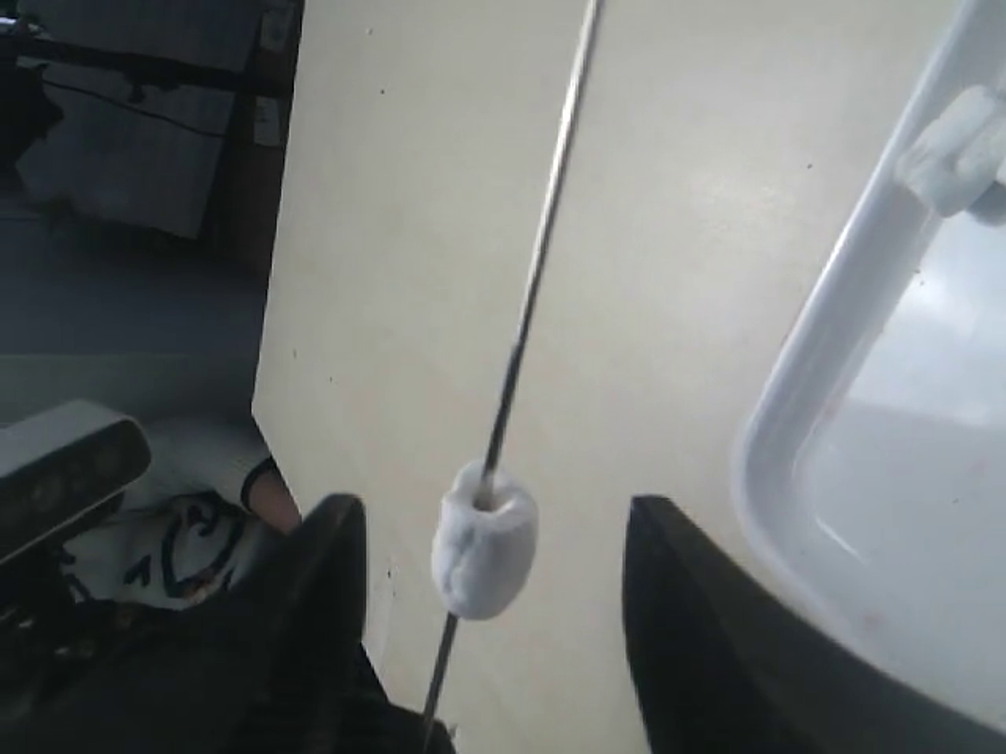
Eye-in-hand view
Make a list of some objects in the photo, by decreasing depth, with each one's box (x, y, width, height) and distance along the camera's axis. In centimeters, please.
- white plastic tray: [736, 0, 270, 729]; 20.6 cm
- white marshmallow: [896, 86, 110, 131]; 17.9 cm

